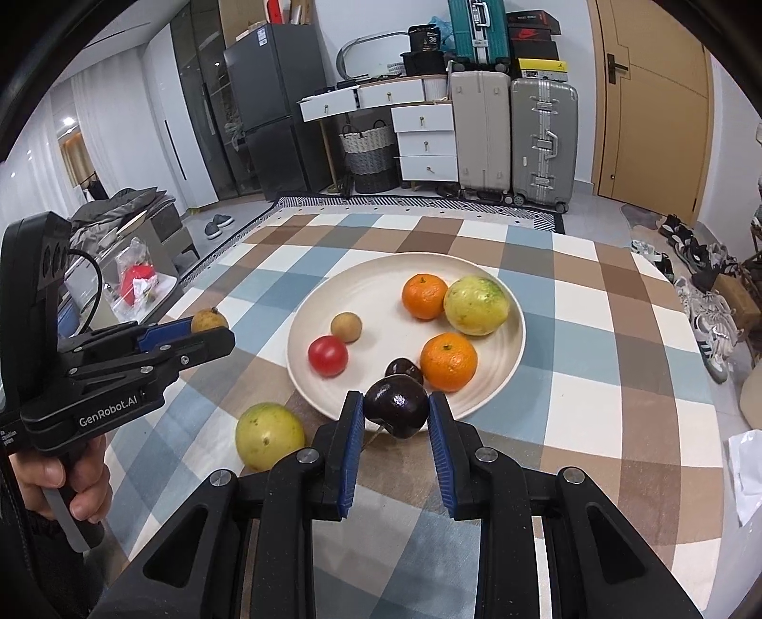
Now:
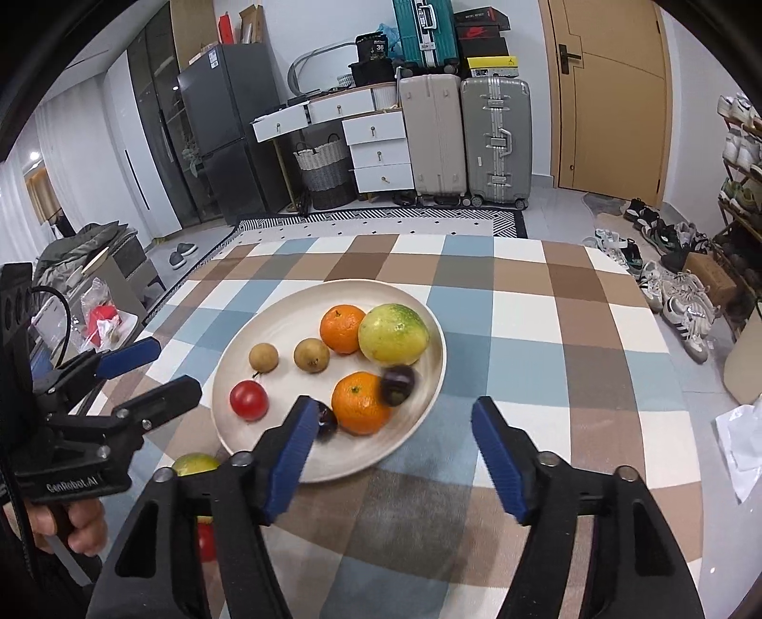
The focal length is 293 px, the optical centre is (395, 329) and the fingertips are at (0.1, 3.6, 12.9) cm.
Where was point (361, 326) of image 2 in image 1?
[450, 292]
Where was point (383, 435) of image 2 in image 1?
[465, 395]
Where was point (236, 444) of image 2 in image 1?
[315, 396]
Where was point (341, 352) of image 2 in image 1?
[421, 317]
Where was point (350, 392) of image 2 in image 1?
[442, 349]
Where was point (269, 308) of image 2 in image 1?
[344, 272]
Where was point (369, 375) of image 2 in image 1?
[458, 336]
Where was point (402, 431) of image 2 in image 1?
[485, 392]
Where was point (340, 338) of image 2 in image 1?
[423, 303]
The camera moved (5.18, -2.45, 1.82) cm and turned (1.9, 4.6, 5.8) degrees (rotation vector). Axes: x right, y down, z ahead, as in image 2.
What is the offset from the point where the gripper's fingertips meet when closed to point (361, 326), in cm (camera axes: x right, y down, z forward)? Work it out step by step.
In image 1: (450, 292)
Lens distortion: small
With the camera's turn undone = (450, 292) rotated by (-1.9, -4.6, -5.8) degrees = (422, 298)
Disparity in x = 422 − 361 = 61 px
Pixels from centre = 422 − 395 = 27 px
Depth = (focal length × move right − pixels from centre × move ahead) / disparity = (293 × 5.18 − 27 × 1.82) / 61 = (1517.74 − 49.14) / 61 = 1468.6 / 61 = 24.1 cm
Right of the camera = (x − centre x) × depth / focal length = (361 − 395) × 24.1 / 293 = -2.8 cm
Down from the camera = (y − centre y) × depth / focal length = (326 − 329) × 24.1 / 293 = -0.2 cm
From the fingertips = (right, down, depth) − fingertips = (-2.8, -0.2, 24.1) − (0.1, 3.6, 12.9) = (-2.9, -3.8, 11.2) cm
Would the fingertips close on that exact spot? no
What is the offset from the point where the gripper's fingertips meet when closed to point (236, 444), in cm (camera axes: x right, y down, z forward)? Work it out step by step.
In image 1: (315, 396)
Lens distortion: too large to triangulate
Depth by eye ≈ 19.7 cm
Right of the camera ≈ -12.7 cm
Down from the camera ≈ 9.2 cm
From the fingertips = (right, down, depth) − fingertips = (-12.7, 9.2, 19.7) − (0.1, 3.6, 12.9) = (-12.8, 5.6, 6.8) cm
Would the fingertips close on that exact spot? no
